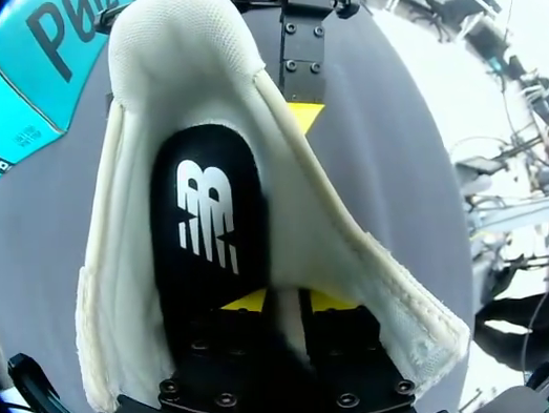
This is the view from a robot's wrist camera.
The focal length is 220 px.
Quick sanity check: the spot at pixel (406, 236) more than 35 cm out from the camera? No.
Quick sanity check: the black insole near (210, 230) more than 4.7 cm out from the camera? Yes.
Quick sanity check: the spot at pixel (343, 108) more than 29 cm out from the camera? No.
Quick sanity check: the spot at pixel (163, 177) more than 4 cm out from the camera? Yes.
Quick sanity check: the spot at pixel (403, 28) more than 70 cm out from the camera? Yes.
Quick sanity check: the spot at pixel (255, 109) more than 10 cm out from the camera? No.
